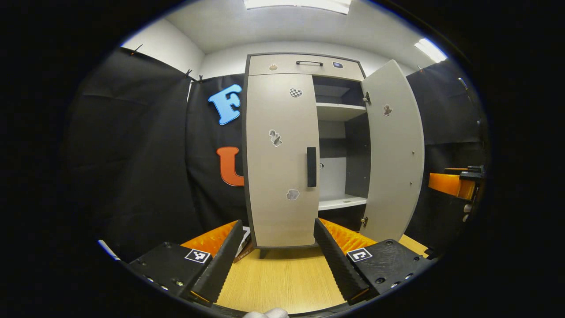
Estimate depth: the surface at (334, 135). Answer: ~75.5 centimetres.
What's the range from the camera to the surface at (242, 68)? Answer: ~117.5 centimetres.
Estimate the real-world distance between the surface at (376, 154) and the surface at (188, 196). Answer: ~110.8 centimetres.
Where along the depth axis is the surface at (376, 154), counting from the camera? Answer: ~45.8 centimetres.
